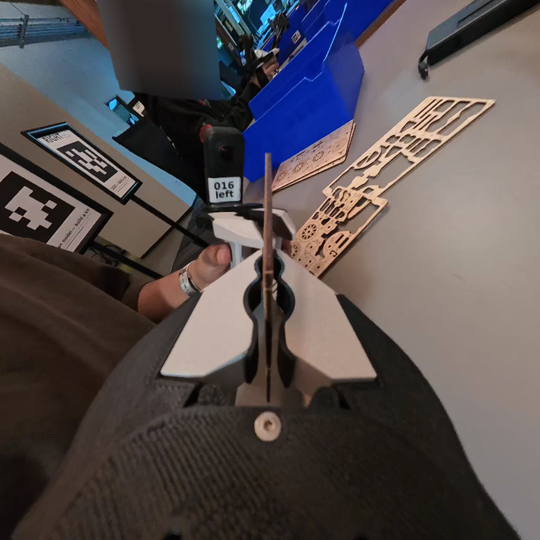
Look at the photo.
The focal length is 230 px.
Question: What depth does the camera see the surface at <25, 50> at (millimetres)?
Answer: 3024mm

Question: Is distance camera to the surface at <349, 152> smaller than 500mm? Write 1 for yes and 0 for no.
Answer: 1

Question: Of the surface at <18, 269> and the surface at <173, 265>, which sits deeper in the scene?
Answer: the surface at <173, 265>

Question: From this vantage point, how far off is the surface at <87, 131> (millimetres)?
Answer: 3291mm

Question: From the camera, how far is the surface at <305, 405> (millimetres)?
Answer: 191mm

Question: Quick one: depth of the surface at <395, 306> (millimetres)?
Answer: 182mm

